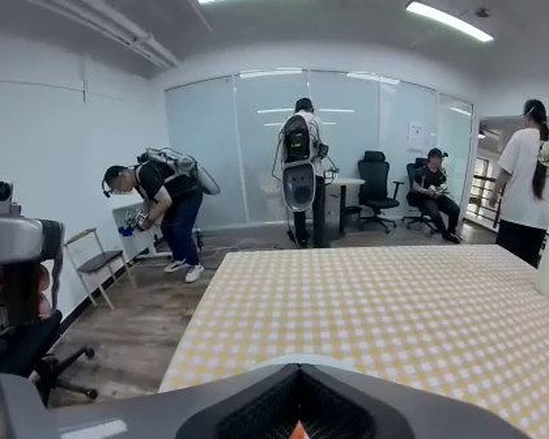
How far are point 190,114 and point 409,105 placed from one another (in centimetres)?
335.4

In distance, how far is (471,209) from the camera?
316.5 cm

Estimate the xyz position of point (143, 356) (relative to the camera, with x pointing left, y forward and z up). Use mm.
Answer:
(881, 966, -814)

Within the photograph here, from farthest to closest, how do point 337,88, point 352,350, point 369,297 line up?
point 337,88
point 369,297
point 352,350

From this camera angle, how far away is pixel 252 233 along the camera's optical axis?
2.91 meters

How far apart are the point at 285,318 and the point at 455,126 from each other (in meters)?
4.40

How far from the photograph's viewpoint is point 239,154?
9.728ft

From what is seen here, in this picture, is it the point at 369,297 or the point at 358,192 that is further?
the point at 358,192

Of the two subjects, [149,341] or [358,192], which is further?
[358,192]

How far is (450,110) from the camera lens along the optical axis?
2578 mm

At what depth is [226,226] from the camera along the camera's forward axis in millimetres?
3239

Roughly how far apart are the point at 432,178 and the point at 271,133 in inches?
93.41

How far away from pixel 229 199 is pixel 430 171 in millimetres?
2999

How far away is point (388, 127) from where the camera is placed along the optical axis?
2.76 metres

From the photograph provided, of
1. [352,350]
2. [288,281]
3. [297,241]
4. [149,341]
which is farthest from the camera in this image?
[297,241]

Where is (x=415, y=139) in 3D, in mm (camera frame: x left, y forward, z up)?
(-2232, 2763, 1436)

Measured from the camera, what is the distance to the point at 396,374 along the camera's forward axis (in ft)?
0.44

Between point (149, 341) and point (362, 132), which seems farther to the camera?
point (362, 132)

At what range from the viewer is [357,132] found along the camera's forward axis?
9.215ft

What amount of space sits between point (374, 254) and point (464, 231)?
355.6cm

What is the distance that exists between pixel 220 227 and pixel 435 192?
327.3 cm

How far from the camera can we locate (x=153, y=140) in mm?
2828

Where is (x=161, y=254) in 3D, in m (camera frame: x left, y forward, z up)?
(1.424, 2.319, -0.382)
